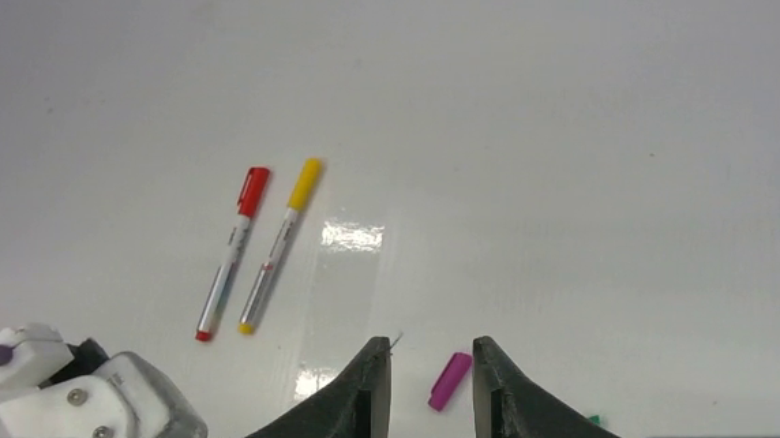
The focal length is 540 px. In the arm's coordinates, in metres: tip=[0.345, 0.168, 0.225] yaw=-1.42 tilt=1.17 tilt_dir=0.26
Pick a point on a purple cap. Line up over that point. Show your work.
Purple cap: pixel (454, 373)
Where the gripper would land: (515, 397)
Offset right in the picture ~ -0.038 m
Offset up in the picture ~ 0.016 m
Picture right, in the arm's axes = (cos(yaw), sin(yaw)) = (cos(-1.42), sin(-1.42)) = (0.150, -0.989)
Picture up, in the arm's axes = (-sin(yaw), cos(yaw)) = (0.989, 0.150)
Move = offset right * picture right + offset up * picture up = -0.038 * (0.150, -0.989) + 0.016 * (0.989, 0.150) = (0.010, 0.040) m
Goal = tip + move = (0.345, 0.168) + (0.010, 0.040) = (0.355, 0.208) m
Distance to move = sqrt(0.010**2 + 0.040**2) = 0.041 m
Lined up before the move (within 0.02 m)? 0.041 >= 0.02, so no
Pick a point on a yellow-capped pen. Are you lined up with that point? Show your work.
Yellow-capped pen: pixel (311, 171)
Where the gripper would land: (515, 397)
Offset right in the picture ~ -0.146 m
Offset up in the picture ~ 0.171 m
Picture right, in the arm's axes = (cos(yaw), sin(yaw)) = (cos(-1.42), sin(-1.42)) = (0.150, -0.989)
Picture up, in the arm's axes = (-sin(yaw), cos(yaw)) = (0.989, 0.150)
Move = offset right * picture right + offset up * picture up = -0.146 * (0.150, -0.989) + 0.171 * (0.989, 0.150) = (0.147, 0.170) m
Goal = tip + move = (0.345, 0.168) + (0.147, 0.170) = (0.492, 0.338) m
Distance to move = sqrt(0.147**2 + 0.170**2) = 0.225 m
Lined up (within 0.02 m)? 0.225 >= 0.02, so no
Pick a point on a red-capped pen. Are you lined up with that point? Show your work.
Red-capped pen: pixel (257, 178)
Where the gripper would land: (515, 397)
Offset right in the picture ~ -0.191 m
Offset up in the picture ~ 0.171 m
Picture right, in the arm's axes = (cos(yaw), sin(yaw)) = (cos(-1.42), sin(-1.42)) = (0.150, -0.989)
Picture up, in the arm's axes = (-sin(yaw), cos(yaw)) = (0.989, 0.150)
Move = offset right * picture right + offset up * picture up = -0.191 * (0.150, -0.989) + 0.171 * (0.989, 0.150) = (0.140, 0.215) m
Goal = tip + move = (0.345, 0.168) + (0.140, 0.215) = (0.485, 0.383) m
Distance to move = sqrt(0.140**2 + 0.215**2) = 0.257 m
Lined up (within 0.02 m)? 0.257 >= 0.02, so no
